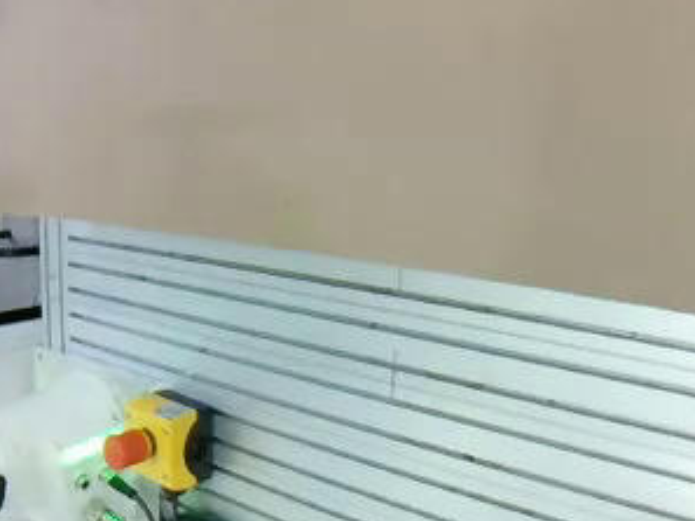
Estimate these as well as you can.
Q1. Tell me the distance from the viewpoint to the surface at <251, 155>. Give it in millimeters. Answer in a sentence.
A1. The distance from the camera to the surface at <251, 155> is 566 mm.

Q2. Depth order question: does the surface at <679, 410> come after the surface at <354, 349> going away from the camera?
A2. no

Q3. Estimate the extra distance from the camera to the surface at <69, 421> compared with the surface at <352, 276>. Give it in millimeters. Answer in a sentence.
A3. Compared with the surface at <352, 276>, the surface at <69, 421> is farther from the lens by 157 mm.

